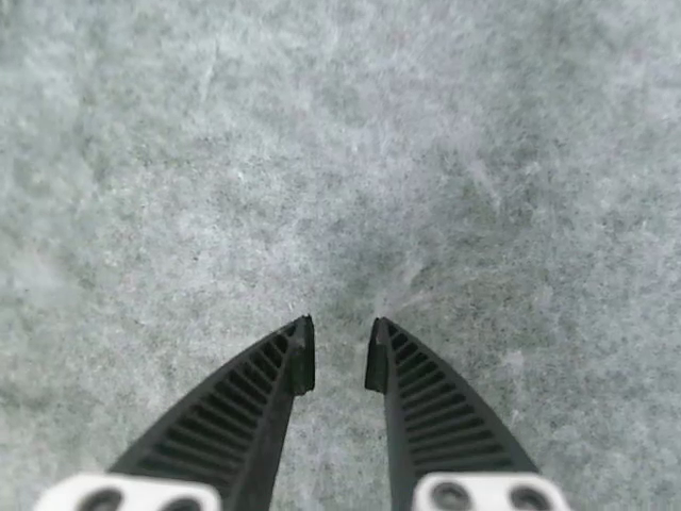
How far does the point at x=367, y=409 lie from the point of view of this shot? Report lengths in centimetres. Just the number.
14.9

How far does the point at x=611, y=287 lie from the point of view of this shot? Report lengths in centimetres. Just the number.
15.3

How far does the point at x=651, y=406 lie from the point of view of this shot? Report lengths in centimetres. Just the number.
15.0

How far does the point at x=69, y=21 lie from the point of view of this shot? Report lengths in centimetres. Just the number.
16.0

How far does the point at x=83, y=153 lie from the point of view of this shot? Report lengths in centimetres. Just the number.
15.7

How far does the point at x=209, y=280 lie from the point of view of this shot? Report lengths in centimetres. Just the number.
15.4

